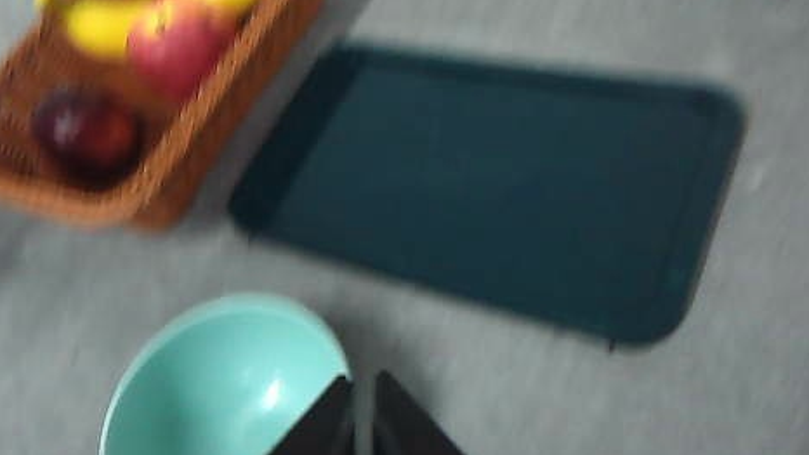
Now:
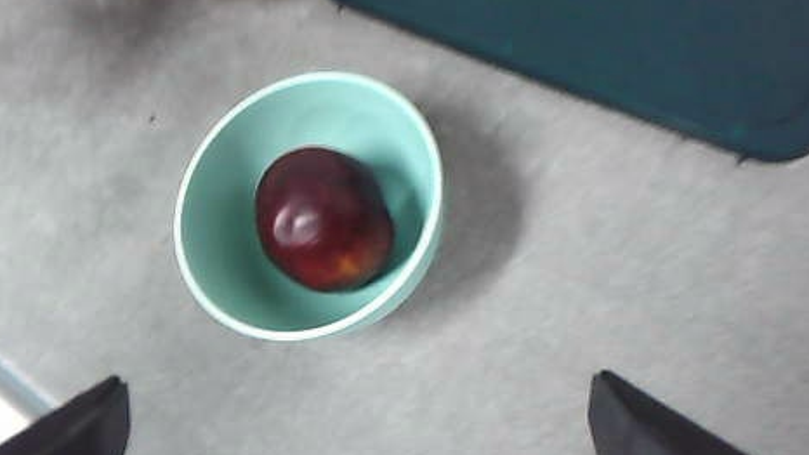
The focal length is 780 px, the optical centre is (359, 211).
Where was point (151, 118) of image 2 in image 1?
[74, 358]
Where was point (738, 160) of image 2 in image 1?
[610, 346]
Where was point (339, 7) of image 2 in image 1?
[250, 240]
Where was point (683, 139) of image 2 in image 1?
[561, 330]
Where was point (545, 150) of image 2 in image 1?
[444, 351]
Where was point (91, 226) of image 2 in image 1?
out of view
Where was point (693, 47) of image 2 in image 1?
[555, 252]
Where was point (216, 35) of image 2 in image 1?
[138, 274]
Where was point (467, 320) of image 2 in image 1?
out of view
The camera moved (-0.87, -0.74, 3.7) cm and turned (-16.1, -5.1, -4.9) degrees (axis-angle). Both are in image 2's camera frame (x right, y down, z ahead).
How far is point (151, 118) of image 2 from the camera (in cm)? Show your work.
Same point in image 1: (74, 358)
Lens distortion: small
With the camera's turn undone = (74, 358) rotated by (16.1, 5.1, 4.9) degrees = (151, 115)
Parallax in y = 115 - 118 = -3 px, too small to triangulate
Depth by eye: about 44.4 cm
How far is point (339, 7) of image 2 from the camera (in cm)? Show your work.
Same point in image 1: (250, 240)
Lens distortion: small
With the camera's turn undone = (250, 240) rotated by (16.1, 5.1, 4.9) degrees = (326, 11)
Parallax in x = 326 - 339 = -13 px
Pixels from centre = 326 - 359 = -33 px
Depth = (focal length * move right - pixels from centre * move ahead) / parallax = (780 * (-0.87) - (-33) * 3.7) / (-13) = (-678.6 - (-122.1)) / (-13) = -556.5 / (-13) = 42.8 cm
